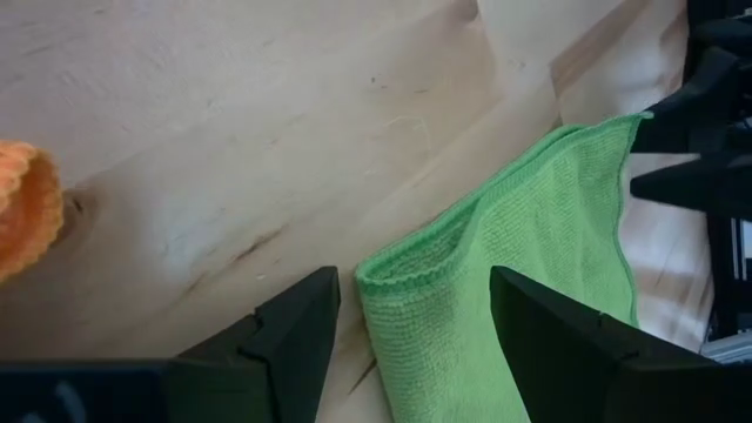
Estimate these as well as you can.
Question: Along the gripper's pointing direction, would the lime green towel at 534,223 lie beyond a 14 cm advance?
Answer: no

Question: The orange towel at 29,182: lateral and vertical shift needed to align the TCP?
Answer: left 7.1 cm; up 3.8 cm

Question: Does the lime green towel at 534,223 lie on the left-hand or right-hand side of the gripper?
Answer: right

